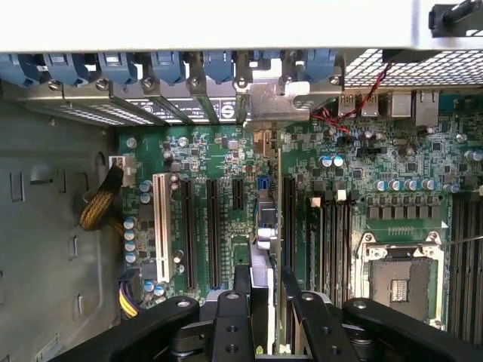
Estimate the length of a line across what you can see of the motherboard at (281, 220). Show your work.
Real span ~ 27.2 cm
Opposite edges: (125, 229), (452, 211)
Apparent span = sqrt((452 - 125)**2 + (229 - 211)**2) = 327 px
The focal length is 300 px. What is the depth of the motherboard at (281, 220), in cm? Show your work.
Depth = focal length * real span / apparent span = 300 * 27.2 / 327 = 25.0 cm
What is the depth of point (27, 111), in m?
0.145
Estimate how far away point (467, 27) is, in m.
0.089
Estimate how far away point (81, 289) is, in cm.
19.4
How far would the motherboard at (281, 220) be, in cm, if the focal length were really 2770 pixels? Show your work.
Depth = focal length * real span / apparent span = 2770 * 27.2 / 327 = 230.4 cm
